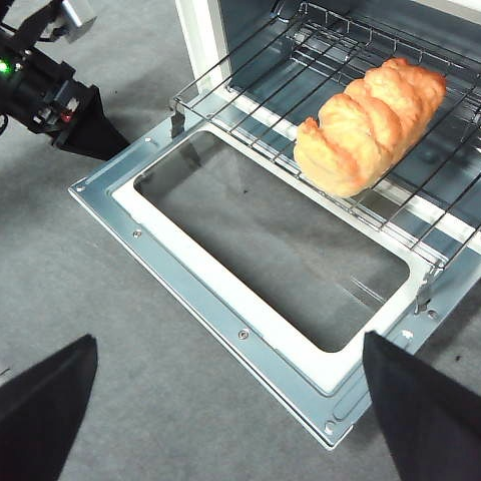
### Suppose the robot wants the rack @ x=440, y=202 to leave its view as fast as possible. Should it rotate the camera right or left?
Left.

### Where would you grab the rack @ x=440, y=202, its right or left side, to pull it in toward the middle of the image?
Left.

